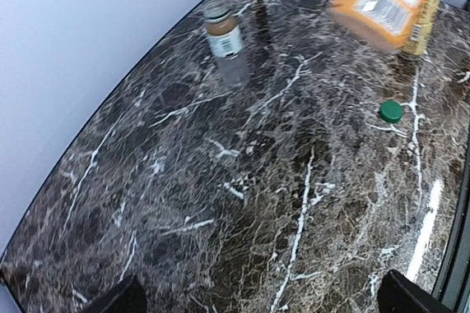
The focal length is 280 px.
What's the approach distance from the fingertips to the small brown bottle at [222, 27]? The forward distance from the fingertips along the gripper's axis to the small brown bottle at [222, 27] is 378 mm.
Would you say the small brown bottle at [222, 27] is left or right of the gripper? With respect to the fingers, the small brown bottle at [222, 27] is located on the left.
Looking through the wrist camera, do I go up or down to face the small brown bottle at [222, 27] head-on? For the jaws to point directly at the small brown bottle at [222, 27], the camera frame direction is up.
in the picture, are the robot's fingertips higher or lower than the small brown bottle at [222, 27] In the picture, the robot's fingertips appear lower than the small brown bottle at [222, 27].
